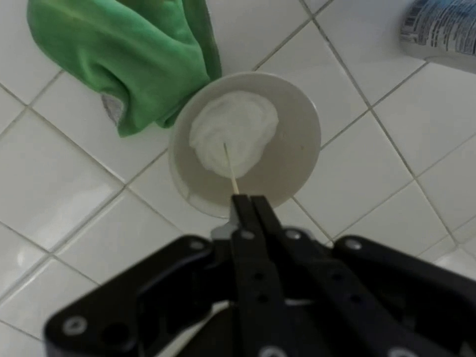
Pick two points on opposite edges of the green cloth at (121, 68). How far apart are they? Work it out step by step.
Real size: about 12.8 cm
Endpoints: (63, 68), (220, 68)
Size in the image = 220 - 63 = 157 px
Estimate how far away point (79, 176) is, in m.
0.345
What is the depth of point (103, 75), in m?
0.289
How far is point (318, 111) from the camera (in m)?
0.347
